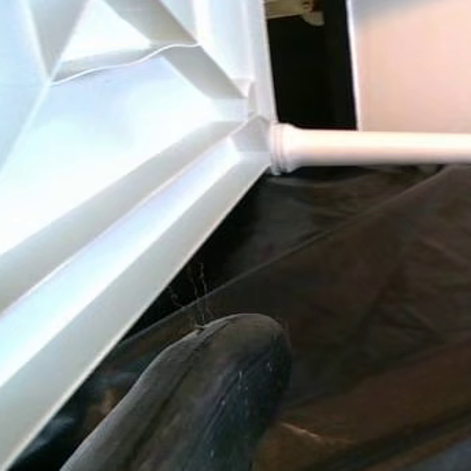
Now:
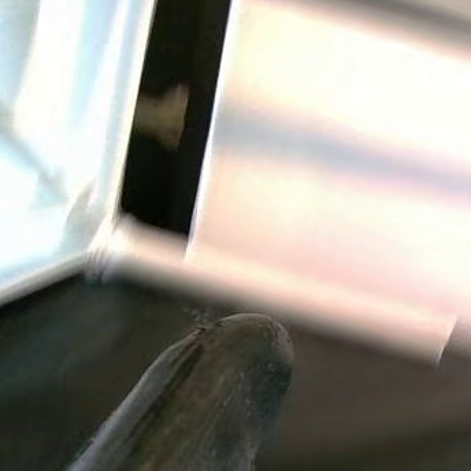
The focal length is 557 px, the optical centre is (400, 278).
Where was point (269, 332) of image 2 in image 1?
on the gripper
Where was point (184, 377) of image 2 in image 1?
on the gripper
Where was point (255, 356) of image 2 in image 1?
on the gripper
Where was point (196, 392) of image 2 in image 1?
on the gripper
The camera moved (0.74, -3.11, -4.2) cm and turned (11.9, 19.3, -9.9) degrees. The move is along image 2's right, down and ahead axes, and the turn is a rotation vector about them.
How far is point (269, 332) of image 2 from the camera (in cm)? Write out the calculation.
In image 1: it moves with the camera, so can't triangulate
Estimated depth ≈ 8.7 cm
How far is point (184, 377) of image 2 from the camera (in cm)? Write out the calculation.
In image 1: it moves with the camera, so can't triangulate
Estimated depth ≈ 6.9 cm
